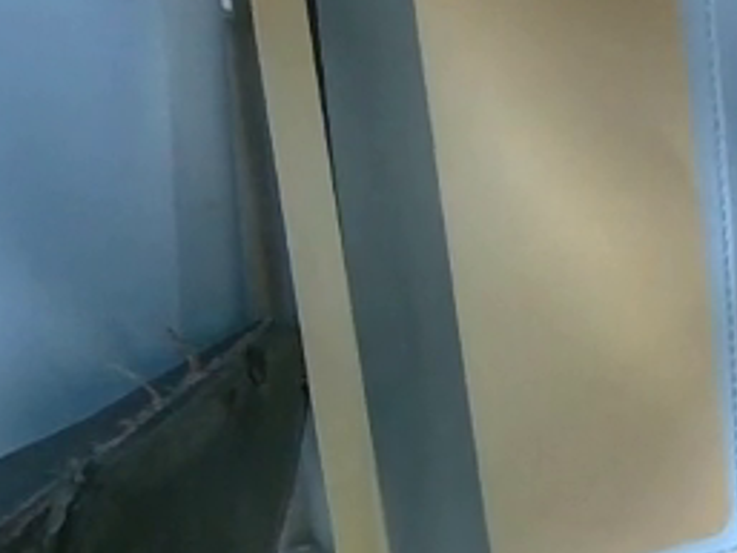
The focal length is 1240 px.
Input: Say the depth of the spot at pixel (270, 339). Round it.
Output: 14 centimetres
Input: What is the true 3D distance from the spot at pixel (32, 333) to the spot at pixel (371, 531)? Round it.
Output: 4 centimetres
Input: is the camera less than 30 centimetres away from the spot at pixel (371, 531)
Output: yes
